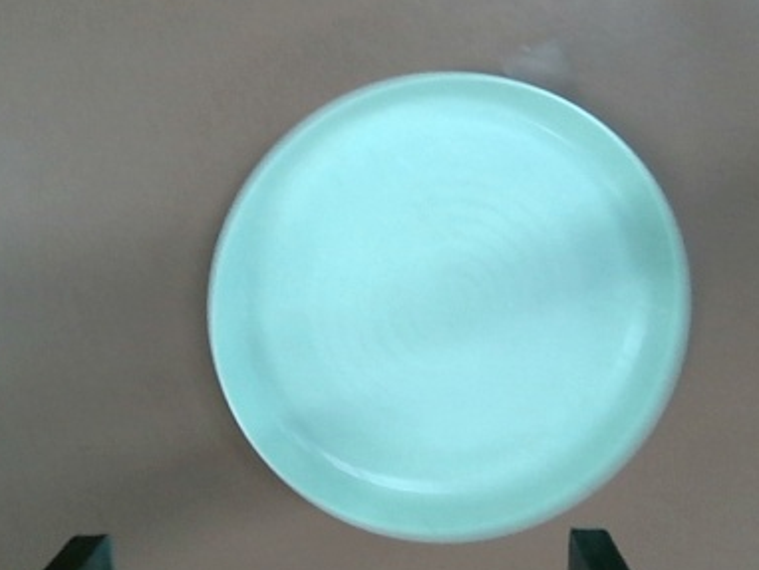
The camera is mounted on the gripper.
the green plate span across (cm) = 18.9
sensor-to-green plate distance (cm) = 30.9
